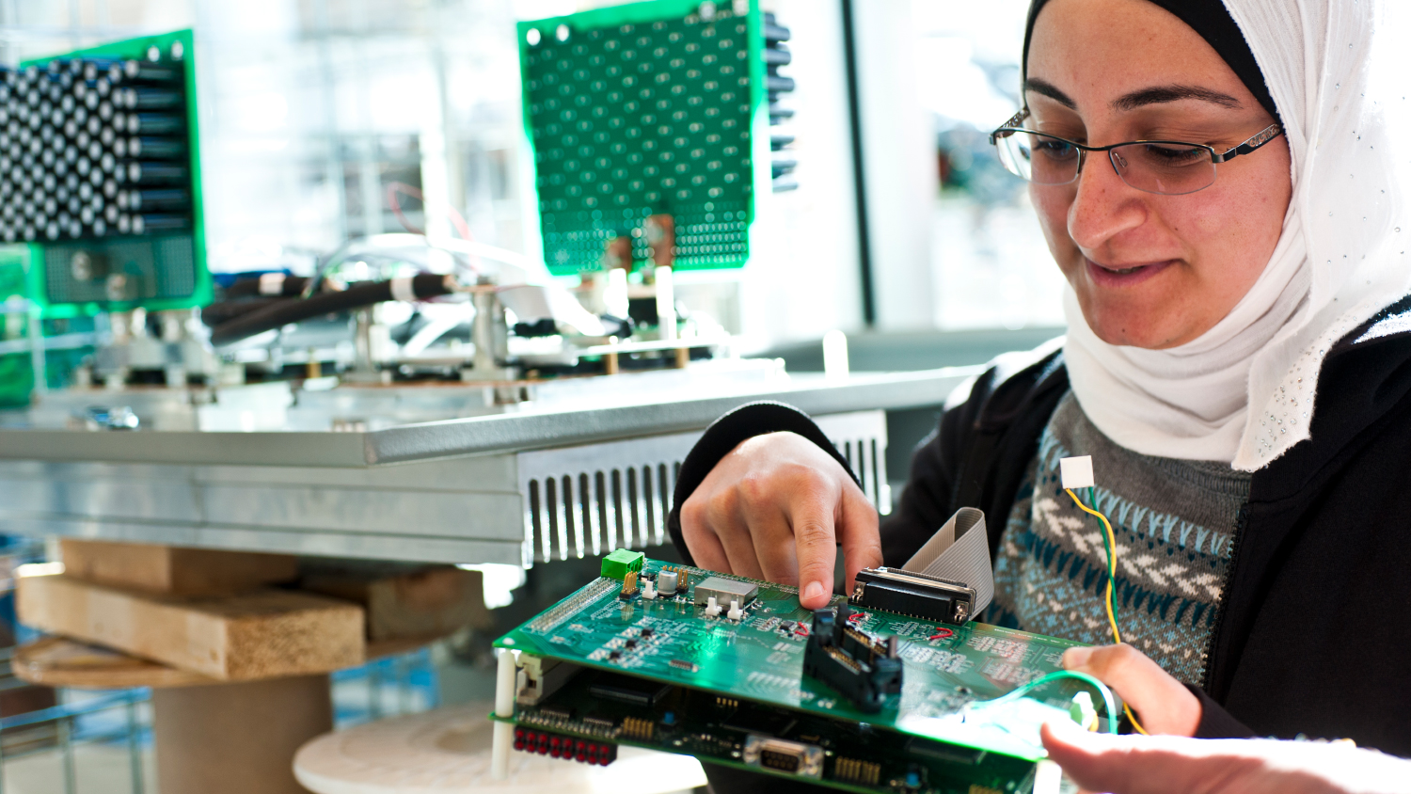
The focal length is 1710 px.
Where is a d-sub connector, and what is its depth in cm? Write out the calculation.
Location: (914, 595)
Opposite edges: (854, 585), (974, 605)
Size in pixels = sqrt((974 - 854)^2 + (605 - 585)^2) = 122 px
Actual size ≈ 5.6 cm
Depth = focal length * actual size / size in pixels = 1710 * 5.6 / 122 = 78.5 cm
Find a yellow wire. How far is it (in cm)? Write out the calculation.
Location: (1109, 587)
Opposite edges: (1070, 488), (1143, 734)
Size in pixels = sqrt((1143 - 1070)^2 + (734 - 488)^2) = 257 px
Actual size ≈ 12.5 cm
Depth = focal length * actual size / size in pixels = 1710 * 12.5 / 257 = 83.2 cm
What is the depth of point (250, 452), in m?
1.03
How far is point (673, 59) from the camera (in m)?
1.31
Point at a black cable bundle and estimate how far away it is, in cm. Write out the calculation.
Location: (318, 305)
Opposite edges: (211, 330), (453, 279)
Size in pixels = sqrt((453 - 211)^2 + (330 - 279)^2) = 247 px
Actual size ≈ 17.5 cm
Depth = focal length * actual size / size in pixels = 1710 * 17.5 / 247 = 121.2 cm
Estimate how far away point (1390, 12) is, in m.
0.84
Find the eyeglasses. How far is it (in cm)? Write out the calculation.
Location: (1125, 160)
Opposite edges: (995, 149), (1280, 134)
Size in pixels = sqrt((1280 - 995)^2 + (149 - 134)^2) = 285 px
Actual size ≈ 14.3 cm
Depth = focal length * actual size / size in pixels = 1710 * 14.3 / 285 = 85.8 cm
